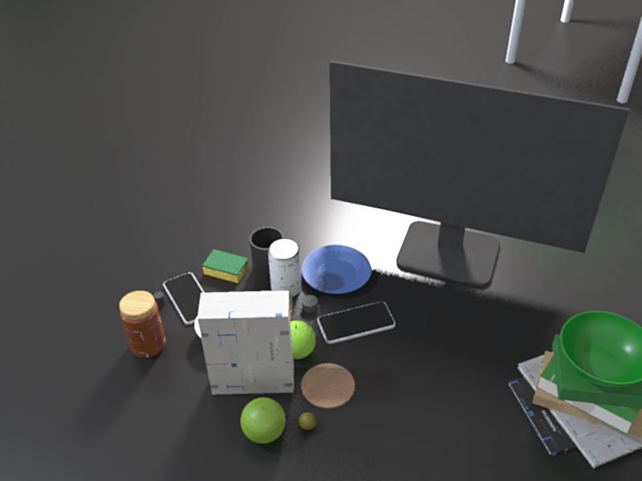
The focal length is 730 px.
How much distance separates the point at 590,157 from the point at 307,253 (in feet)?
2.16

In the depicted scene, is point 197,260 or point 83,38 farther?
point 83,38

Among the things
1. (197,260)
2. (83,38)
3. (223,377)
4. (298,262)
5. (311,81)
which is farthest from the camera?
(83,38)

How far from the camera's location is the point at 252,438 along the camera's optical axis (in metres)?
1.30

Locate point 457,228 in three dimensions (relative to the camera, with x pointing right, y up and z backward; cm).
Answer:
(31.1, 2.8, -164.9)

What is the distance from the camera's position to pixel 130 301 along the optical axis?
1.42 meters

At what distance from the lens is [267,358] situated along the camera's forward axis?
52.99 inches

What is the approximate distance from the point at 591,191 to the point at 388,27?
51.85 inches

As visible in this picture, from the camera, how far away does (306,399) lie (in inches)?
55.32

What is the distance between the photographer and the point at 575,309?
5.142 feet

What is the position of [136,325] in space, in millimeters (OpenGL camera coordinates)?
(-358, -165, -1413)

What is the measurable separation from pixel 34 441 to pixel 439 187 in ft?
3.14

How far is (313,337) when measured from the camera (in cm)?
145.4

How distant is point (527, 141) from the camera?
4.702 feet

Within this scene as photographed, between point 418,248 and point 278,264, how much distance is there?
1.188ft

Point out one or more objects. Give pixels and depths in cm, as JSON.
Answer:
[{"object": "jar", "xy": [142, 324], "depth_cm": 141.4}, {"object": "plate", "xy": [336, 268], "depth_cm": 166.4}, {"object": "phone", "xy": [355, 322], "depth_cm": 153.7}, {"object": "monitor", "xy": [469, 164], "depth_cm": 151.6}]

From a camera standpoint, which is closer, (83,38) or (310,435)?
(310,435)

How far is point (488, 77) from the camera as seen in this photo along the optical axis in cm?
229.6
